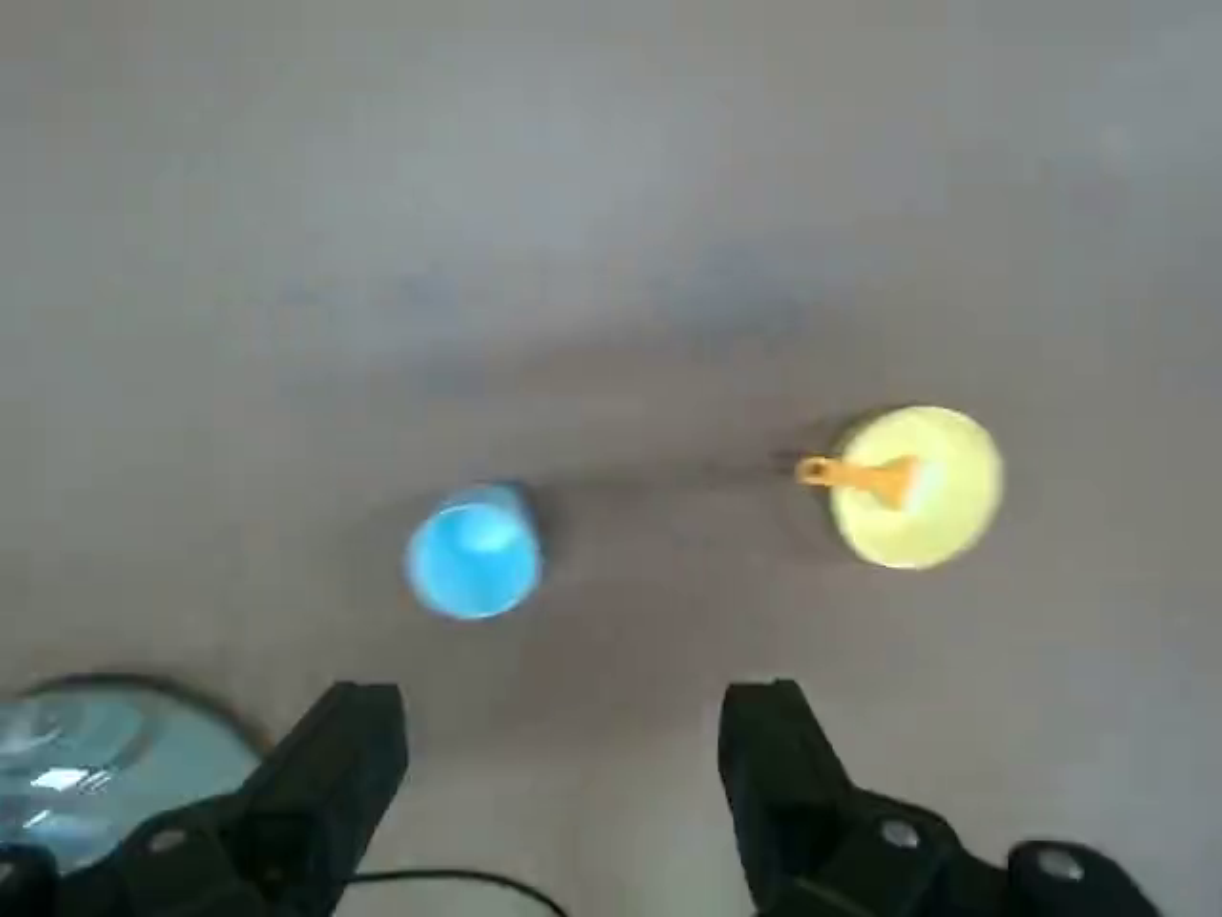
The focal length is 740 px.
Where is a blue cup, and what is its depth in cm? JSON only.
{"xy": [472, 558], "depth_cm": 53.0}
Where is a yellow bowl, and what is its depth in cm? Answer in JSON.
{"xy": [957, 491], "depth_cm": 54.0}
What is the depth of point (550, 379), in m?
0.514
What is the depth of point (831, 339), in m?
0.524
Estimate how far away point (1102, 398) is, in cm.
55.4
